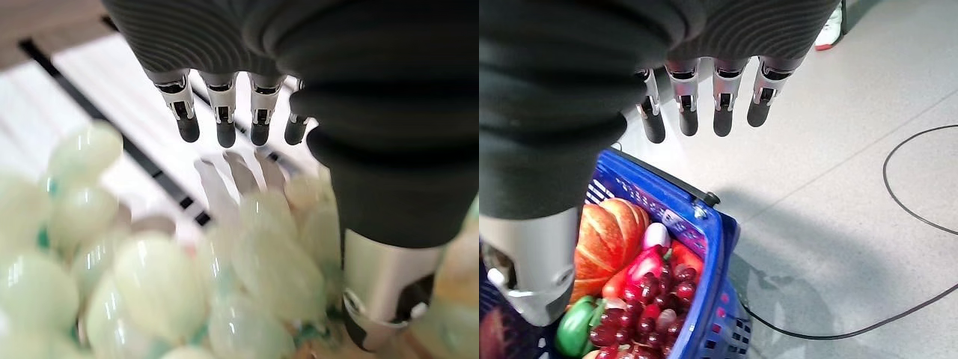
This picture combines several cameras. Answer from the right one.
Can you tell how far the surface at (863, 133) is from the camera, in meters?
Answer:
I'd say 0.803 m.
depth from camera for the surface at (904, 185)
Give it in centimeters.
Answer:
That's 65.1 cm.
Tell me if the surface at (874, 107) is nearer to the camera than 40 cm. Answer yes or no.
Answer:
No
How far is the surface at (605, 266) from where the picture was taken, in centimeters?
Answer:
39.0 cm, roughly.
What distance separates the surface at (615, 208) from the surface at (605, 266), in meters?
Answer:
Around 0.107 m, point to point.
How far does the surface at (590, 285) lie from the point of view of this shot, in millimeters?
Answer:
379 mm.
